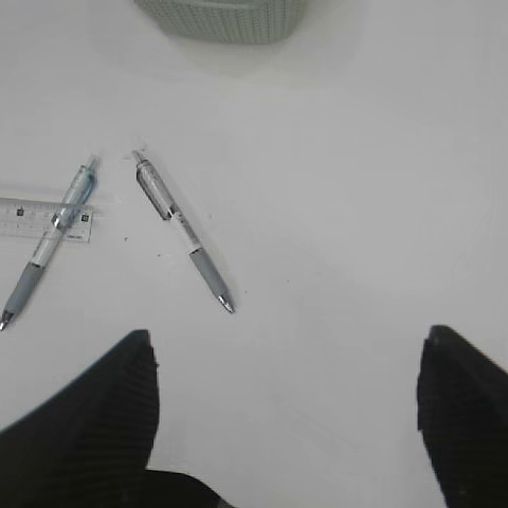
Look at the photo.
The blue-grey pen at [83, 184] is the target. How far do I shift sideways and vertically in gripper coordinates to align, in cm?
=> Left 15.4 cm, down 6.1 cm
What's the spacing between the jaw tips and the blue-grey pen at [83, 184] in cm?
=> Roughly 33.7 cm
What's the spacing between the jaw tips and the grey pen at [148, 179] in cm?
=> Roughly 31.4 cm
